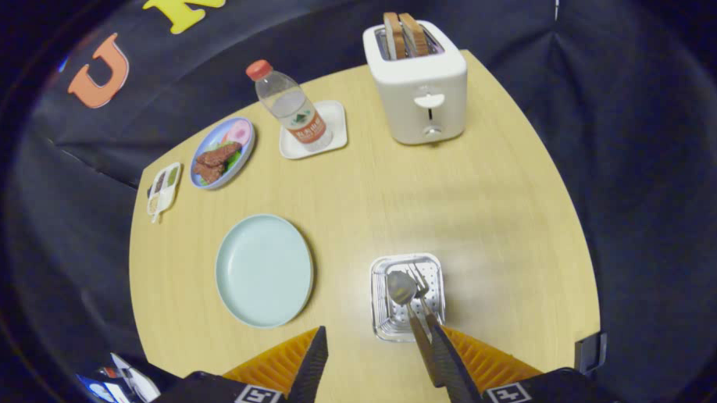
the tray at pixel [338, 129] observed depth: 46.5 cm
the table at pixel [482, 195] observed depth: 33.9 cm
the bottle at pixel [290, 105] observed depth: 33.3 cm
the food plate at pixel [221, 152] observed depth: 51.0 cm
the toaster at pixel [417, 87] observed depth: 27.2 cm
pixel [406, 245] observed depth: 34.2 cm
